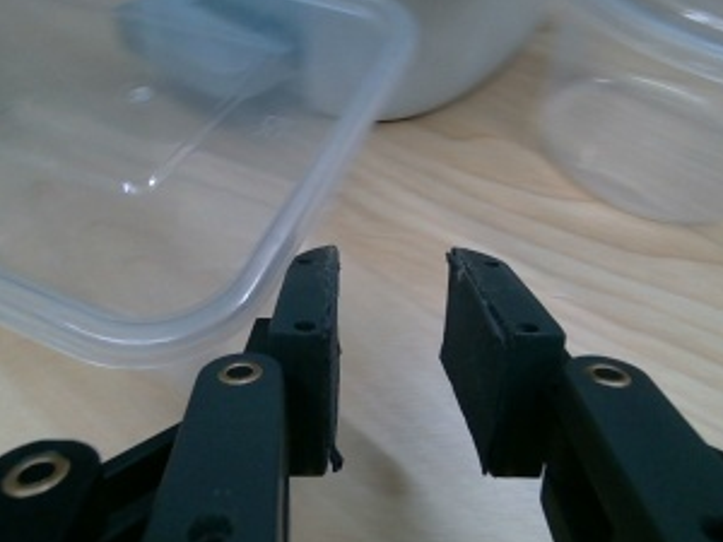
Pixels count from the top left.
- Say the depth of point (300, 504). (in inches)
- 4.8 in
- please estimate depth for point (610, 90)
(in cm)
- 23.2 cm
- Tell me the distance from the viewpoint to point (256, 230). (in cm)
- 17.2 cm
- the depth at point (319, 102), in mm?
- 200 mm
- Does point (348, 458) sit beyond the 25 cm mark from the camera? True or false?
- false
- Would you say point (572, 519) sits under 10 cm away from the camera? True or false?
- true
